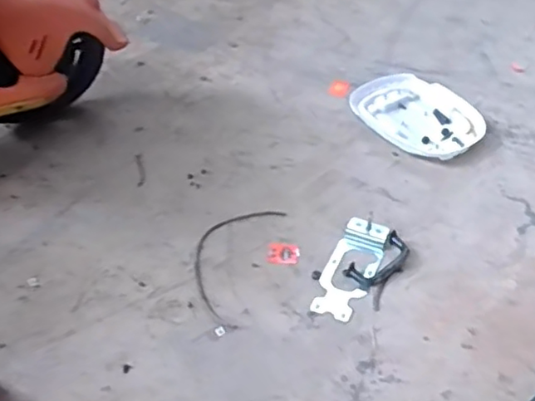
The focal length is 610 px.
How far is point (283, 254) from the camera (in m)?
1.304
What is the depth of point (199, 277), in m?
1.285
